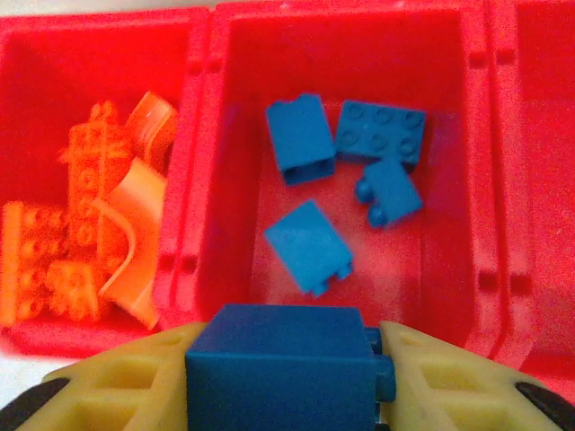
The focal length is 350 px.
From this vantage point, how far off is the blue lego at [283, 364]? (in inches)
About 2.7 inches.
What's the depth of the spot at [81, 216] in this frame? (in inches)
8.0 inches from the camera.
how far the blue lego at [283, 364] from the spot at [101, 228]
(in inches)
My estimate is 6.3 inches.
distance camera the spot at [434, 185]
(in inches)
7.0 inches or so.
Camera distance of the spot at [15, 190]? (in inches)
The spot at [15, 190] sits about 7.4 inches away.
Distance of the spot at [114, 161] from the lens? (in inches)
About 7.8 inches.
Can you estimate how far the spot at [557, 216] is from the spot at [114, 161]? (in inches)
Best guess: 9.7 inches.
